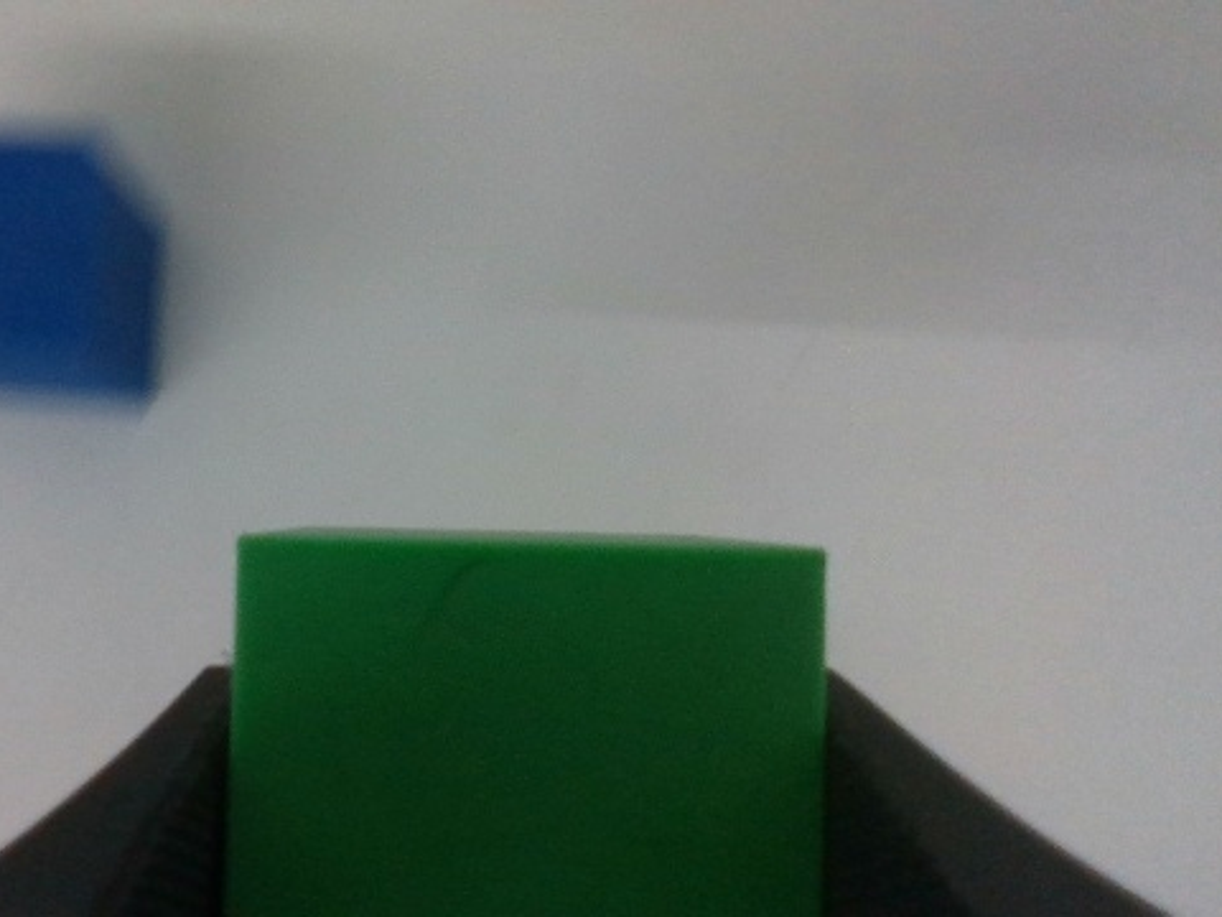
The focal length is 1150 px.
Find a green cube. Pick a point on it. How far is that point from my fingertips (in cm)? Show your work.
Where the fingertips would meet: at (507, 763), depth: about 11.9 cm
Green cube: at (530, 699), depth: about 9.9 cm
Ahead = object depth - fingertip depth = 9.9 - 11.9 = -2.0 cm
Right of the fingertips: about 0.1 cm
Down from the fingertips: about -1.1 cm
Straight-line distance = sqrt(ahead^2 + right^2 + down^2) = sqrt((-2.0)^2 + 0.1^2 + (-1.1)^2) = 2.3 cm
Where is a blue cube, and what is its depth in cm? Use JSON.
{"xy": [3, 240], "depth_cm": 21.4}
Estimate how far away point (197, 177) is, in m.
0.27
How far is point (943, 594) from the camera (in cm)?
25.8
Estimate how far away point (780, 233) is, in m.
0.27
